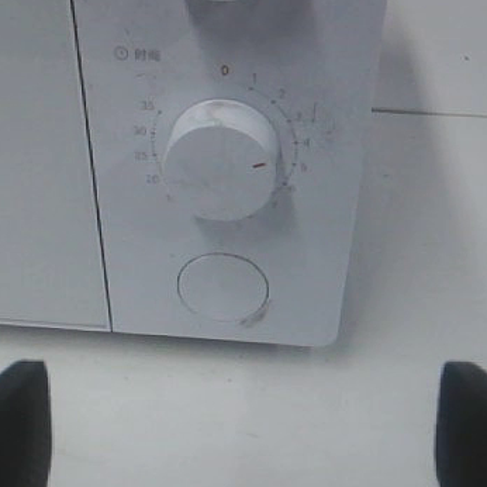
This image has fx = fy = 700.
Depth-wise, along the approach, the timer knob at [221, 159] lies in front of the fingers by 4.4 inches.
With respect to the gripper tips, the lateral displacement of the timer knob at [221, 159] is 0.2 inches to the left.
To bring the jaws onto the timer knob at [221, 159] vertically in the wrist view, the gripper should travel 0.5 inches up.
